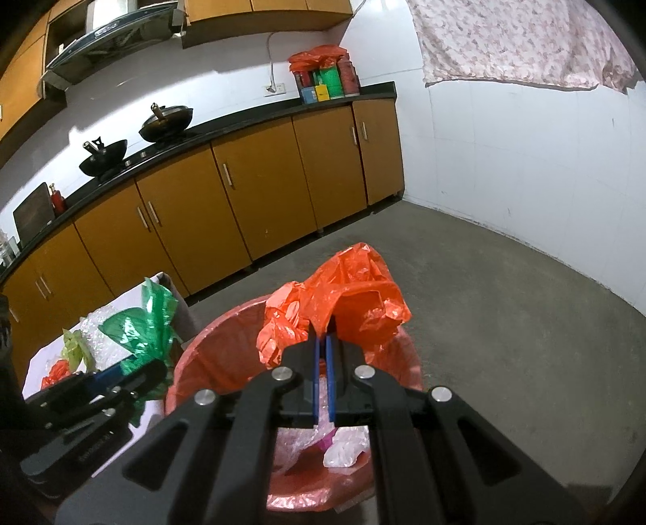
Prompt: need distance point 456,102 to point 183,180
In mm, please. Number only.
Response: 1417

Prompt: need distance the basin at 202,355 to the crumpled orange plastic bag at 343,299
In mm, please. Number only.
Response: 258

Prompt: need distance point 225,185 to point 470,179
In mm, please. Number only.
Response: 1294

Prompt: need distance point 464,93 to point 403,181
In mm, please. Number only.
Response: 794

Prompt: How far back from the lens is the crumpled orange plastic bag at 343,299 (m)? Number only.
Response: 0.110

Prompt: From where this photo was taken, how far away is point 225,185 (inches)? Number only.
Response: 41.2

